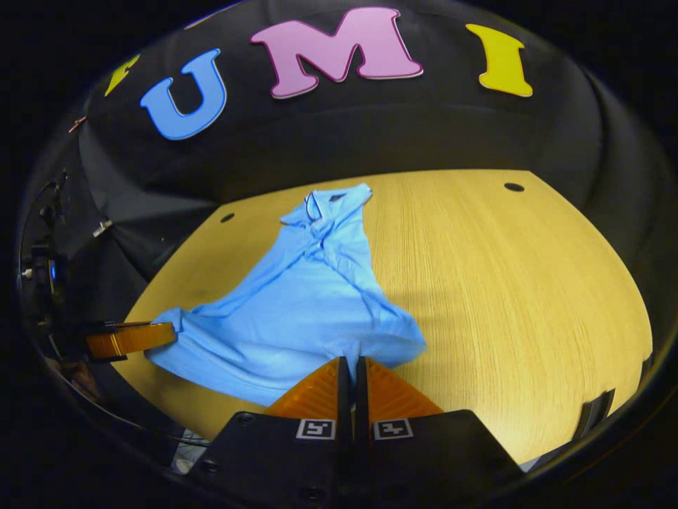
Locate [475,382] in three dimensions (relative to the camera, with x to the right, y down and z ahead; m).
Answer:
(0.134, 0.142, 0.159)

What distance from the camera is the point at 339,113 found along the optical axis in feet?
1.51

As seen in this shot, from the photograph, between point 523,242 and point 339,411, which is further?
point 523,242

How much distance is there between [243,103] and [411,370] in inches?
27.56

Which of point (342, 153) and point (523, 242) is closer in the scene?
point (523, 242)

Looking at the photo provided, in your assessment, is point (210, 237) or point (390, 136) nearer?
point (390, 136)

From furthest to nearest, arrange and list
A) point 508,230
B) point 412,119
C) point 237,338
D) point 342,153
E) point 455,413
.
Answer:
point 342,153
point 412,119
point 508,230
point 237,338
point 455,413

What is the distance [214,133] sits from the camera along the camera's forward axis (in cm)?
48.8

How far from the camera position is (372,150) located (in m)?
0.56

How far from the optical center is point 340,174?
0.65 meters

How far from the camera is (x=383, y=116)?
0.46 metres

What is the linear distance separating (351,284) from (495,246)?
238 millimetres

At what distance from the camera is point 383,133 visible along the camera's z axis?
50.3cm

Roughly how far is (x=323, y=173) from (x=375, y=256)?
0.42 meters

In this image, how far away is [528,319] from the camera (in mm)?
187

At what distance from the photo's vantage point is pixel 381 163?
1.945 feet

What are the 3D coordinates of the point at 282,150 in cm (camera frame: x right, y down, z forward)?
(-16.5, -33.5, 56.9)

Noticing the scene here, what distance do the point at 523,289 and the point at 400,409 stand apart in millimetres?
261

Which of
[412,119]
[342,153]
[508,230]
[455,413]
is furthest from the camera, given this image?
[342,153]

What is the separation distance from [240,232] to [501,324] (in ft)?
1.95

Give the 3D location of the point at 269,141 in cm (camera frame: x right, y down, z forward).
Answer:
(-19.6, -35.6, 53.7)

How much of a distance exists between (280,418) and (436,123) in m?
0.66

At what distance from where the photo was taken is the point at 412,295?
27.2 cm
